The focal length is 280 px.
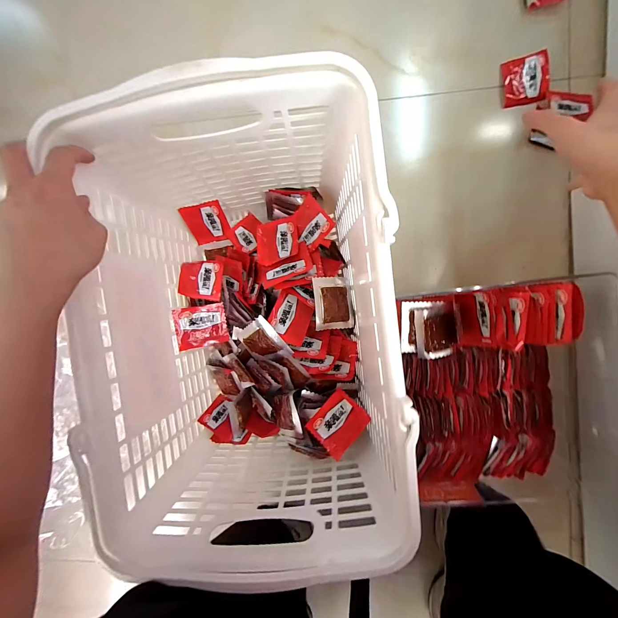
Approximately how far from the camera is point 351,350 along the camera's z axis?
38.9cm

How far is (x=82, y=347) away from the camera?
0.871ft

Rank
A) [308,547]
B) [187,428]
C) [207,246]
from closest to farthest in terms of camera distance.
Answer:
[308,547] → [187,428] → [207,246]

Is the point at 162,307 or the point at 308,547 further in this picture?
the point at 162,307

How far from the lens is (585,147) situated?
260mm

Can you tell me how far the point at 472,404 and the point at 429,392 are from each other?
0.06m

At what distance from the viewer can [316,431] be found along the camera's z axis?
371 millimetres

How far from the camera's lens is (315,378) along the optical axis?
1.244 feet

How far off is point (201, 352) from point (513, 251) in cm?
52.3

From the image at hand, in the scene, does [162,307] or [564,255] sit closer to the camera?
[162,307]

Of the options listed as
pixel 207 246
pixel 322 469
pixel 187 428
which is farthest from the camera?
pixel 207 246

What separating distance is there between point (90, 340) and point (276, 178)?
28.1 centimetres

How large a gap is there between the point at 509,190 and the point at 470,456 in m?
0.40

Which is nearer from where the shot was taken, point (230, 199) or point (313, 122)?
point (313, 122)

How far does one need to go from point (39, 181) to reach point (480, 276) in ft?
1.78

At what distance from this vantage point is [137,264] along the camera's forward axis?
0.35 metres

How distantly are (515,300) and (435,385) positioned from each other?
0.15m

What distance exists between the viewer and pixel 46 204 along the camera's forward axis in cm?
22.1

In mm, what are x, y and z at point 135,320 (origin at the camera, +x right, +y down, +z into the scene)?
(-209, 14, 336)

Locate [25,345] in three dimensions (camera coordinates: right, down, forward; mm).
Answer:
(-196, 25, 193)

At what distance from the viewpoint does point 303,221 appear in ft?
1.33

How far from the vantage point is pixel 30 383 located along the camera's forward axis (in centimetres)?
20.6

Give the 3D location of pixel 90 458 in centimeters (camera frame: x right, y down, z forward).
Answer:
(-21.0, 14.4, 26.9)
